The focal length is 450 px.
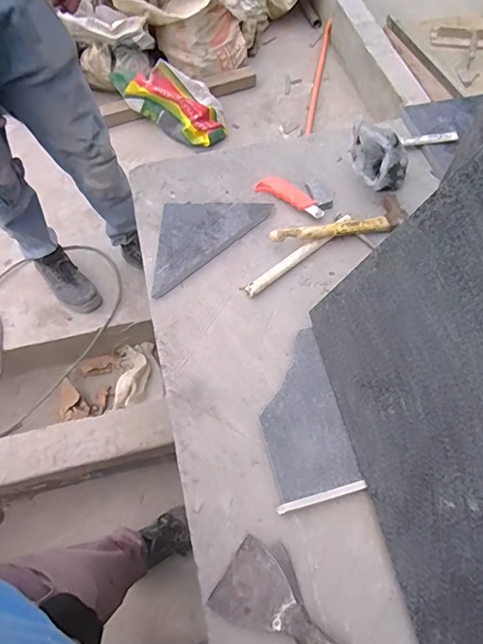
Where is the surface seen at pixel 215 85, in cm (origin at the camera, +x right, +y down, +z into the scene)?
(-11.7, -106.0, 201.6)

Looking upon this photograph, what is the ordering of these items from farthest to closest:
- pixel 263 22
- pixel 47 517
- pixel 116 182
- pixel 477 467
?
pixel 263 22
pixel 47 517
pixel 116 182
pixel 477 467

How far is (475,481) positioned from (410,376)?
0.14m

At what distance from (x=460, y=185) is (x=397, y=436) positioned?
30.9 centimetres

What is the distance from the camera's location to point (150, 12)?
1.81 m

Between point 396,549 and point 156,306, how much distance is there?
1.697ft

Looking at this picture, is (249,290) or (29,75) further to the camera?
(29,75)

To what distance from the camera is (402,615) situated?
565 mm

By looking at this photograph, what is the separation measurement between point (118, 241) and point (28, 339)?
0.42 m

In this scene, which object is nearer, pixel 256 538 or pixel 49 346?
pixel 256 538

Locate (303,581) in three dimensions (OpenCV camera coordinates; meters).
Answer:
(0.080, 0.338, 0.587)

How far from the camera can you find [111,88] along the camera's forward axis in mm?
2014

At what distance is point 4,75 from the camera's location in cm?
88.5

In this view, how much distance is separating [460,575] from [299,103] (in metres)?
1.98

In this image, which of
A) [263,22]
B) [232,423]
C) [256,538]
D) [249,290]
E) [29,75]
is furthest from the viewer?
[263,22]

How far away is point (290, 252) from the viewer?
0.83 m

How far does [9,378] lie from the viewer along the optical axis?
1.53 meters

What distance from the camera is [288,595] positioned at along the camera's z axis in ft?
1.84

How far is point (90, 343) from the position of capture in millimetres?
1439

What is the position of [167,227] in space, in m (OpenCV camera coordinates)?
(-0.139, -0.179, 0.849)

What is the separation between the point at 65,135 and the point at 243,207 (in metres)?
0.47

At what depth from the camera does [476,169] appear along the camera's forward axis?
1.596 feet

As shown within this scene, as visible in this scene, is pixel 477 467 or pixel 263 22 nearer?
pixel 477 467
